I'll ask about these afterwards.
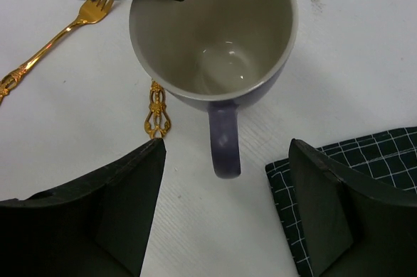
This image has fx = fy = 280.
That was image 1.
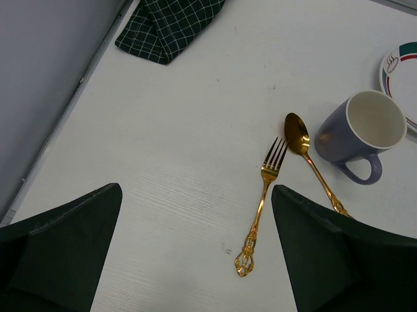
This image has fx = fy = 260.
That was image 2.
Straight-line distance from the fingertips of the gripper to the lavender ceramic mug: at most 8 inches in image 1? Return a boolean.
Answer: True
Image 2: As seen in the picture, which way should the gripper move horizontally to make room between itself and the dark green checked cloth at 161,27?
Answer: Right.
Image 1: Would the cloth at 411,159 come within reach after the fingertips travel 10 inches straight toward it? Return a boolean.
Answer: True
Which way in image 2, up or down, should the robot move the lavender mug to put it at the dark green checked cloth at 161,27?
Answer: Up.
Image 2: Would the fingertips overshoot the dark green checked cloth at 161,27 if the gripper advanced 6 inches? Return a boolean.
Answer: False
